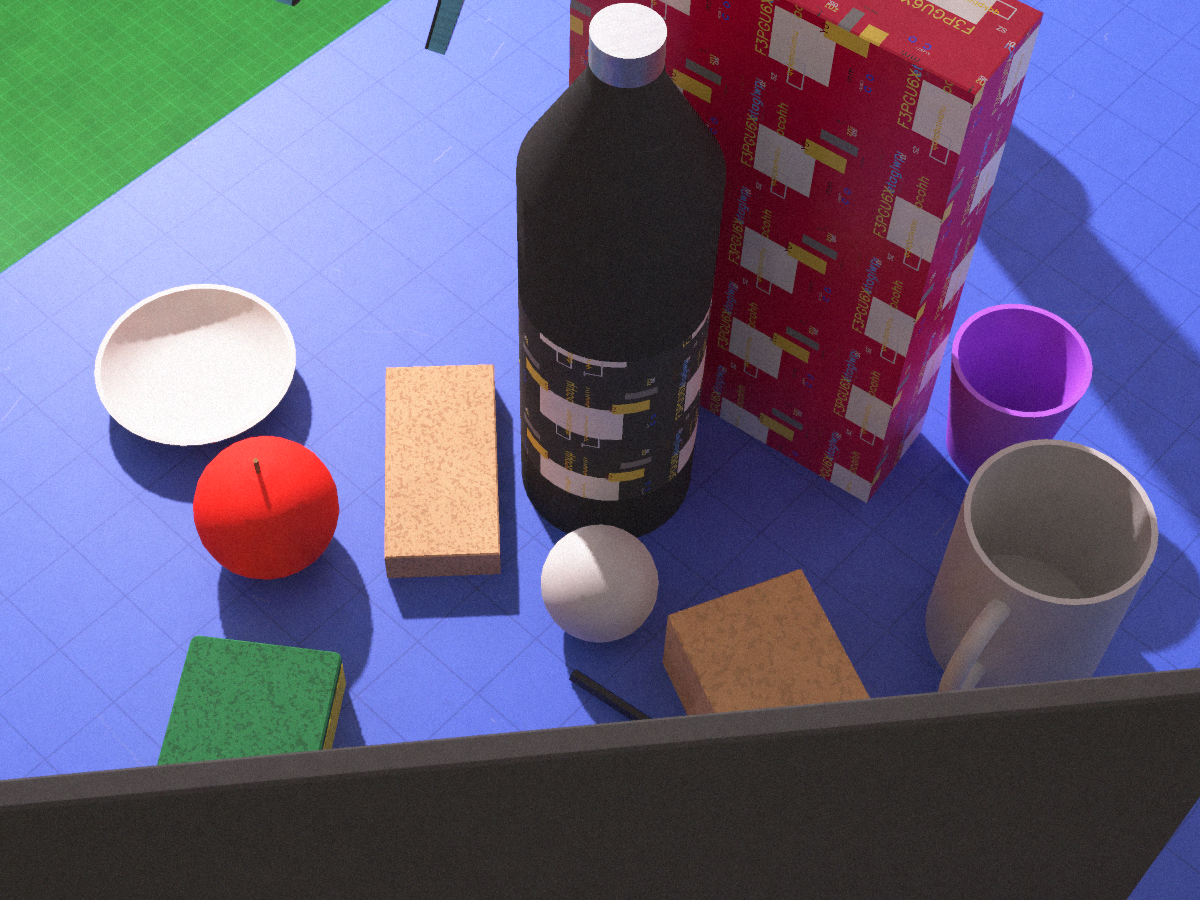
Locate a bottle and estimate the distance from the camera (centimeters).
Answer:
[615, 284], 79.9 centimeters

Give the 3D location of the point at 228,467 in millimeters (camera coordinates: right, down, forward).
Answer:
(-177, 8, 919)

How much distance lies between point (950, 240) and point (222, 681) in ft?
1.272

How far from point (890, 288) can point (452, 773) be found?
459 millimetres

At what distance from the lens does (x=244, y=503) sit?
909mm

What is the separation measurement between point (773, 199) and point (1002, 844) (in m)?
0.397

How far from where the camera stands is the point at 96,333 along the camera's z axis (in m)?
1.038

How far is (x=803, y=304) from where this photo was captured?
90.2 cm

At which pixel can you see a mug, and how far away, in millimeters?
[1046, 547], 957 millimeters

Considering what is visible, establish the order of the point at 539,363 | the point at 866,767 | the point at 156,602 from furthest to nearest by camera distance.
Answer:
the point at 156,602 → the point at 539,363 → the point at 866,767

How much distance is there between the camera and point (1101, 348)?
104.9 cm

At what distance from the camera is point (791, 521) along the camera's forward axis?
0.983 metres

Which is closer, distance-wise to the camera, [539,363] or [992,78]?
[992,78]

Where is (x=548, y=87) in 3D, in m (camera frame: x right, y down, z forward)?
(-0.031, -0.216, 1.146)

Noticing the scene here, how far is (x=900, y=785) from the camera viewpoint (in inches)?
19.25

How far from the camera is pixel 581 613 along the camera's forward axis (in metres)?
0.904

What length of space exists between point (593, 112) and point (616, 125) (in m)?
0.011

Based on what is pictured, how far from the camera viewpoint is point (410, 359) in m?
1.034
